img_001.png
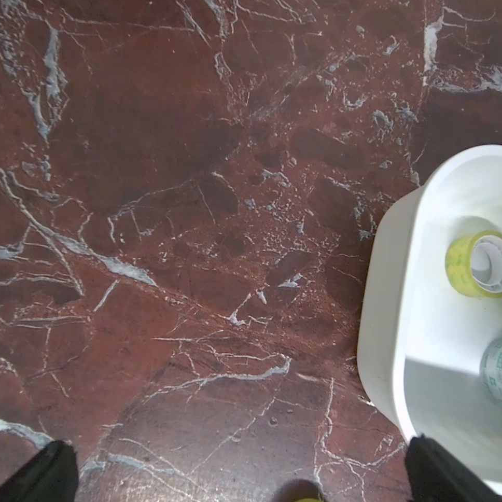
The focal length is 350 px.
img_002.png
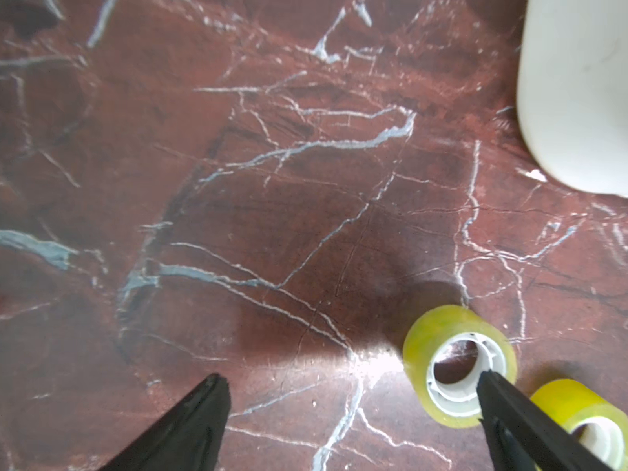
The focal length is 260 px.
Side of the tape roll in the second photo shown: right.
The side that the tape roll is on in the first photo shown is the right.
